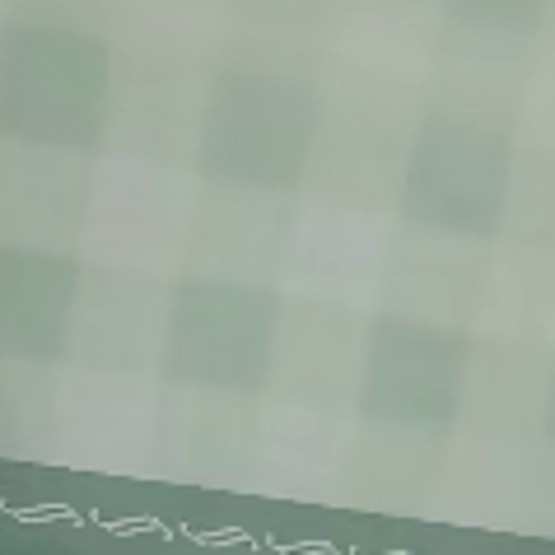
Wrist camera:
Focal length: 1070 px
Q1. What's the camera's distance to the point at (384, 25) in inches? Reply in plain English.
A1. From where the picture was taken, the point at (384, 25) is about 17.6 inches away.

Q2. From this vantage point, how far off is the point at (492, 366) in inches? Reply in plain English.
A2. The distance from the camera to the point at (492, 366) is 18.2 inches.

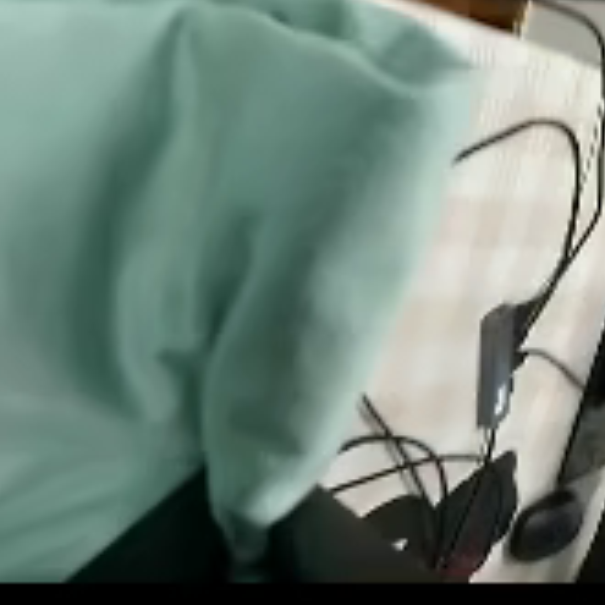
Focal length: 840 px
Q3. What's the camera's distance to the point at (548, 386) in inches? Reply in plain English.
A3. From where the picture was taken, the point at (548, 386) is about 33.9 inches away.

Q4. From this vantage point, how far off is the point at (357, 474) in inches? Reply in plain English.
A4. The distance from the camera to the point at (357, 474) is 24.6 inches.

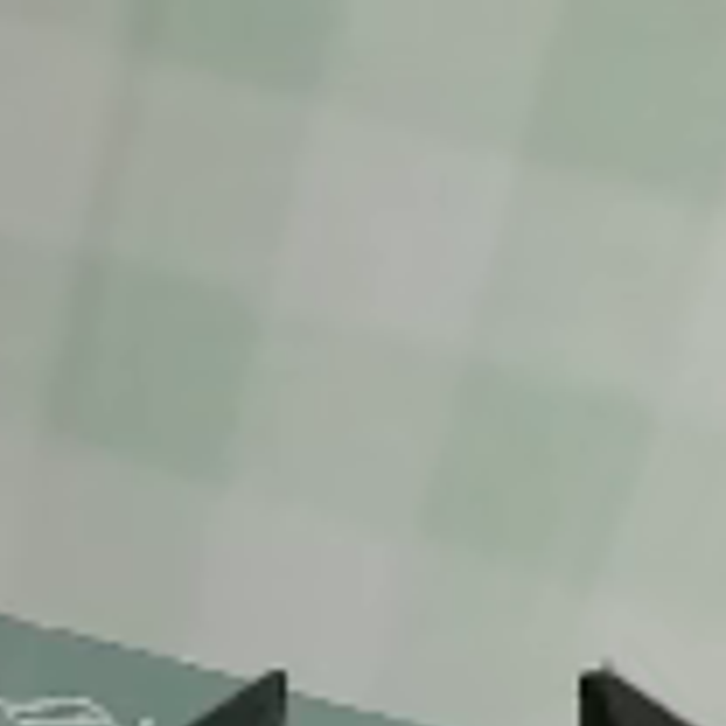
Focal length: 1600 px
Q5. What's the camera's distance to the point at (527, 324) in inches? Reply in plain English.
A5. From where the picture was taken, the point at (527, 324) is about 12.8 inches away.

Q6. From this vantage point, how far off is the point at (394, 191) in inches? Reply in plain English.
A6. The distance from the camera to the point at (394, 191) is 12.6 inches.

